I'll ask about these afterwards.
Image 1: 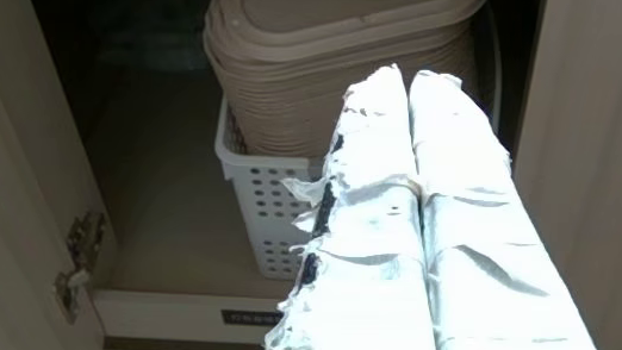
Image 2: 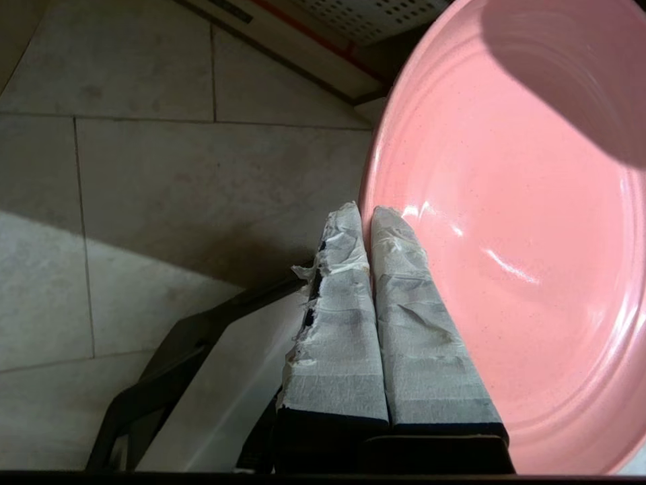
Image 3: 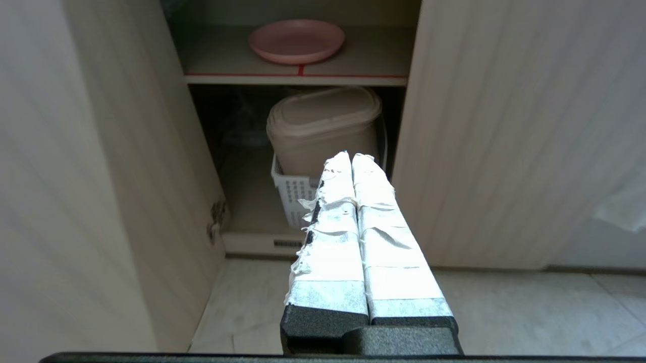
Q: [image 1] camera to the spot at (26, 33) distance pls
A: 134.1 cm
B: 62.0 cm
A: B
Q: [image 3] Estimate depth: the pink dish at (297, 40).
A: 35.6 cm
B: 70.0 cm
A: B
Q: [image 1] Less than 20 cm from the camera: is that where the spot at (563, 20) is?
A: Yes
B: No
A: B
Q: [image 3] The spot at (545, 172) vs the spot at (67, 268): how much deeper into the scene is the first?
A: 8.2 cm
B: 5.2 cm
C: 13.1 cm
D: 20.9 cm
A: D
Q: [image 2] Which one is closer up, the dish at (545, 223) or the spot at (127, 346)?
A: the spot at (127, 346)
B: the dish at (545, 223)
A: B
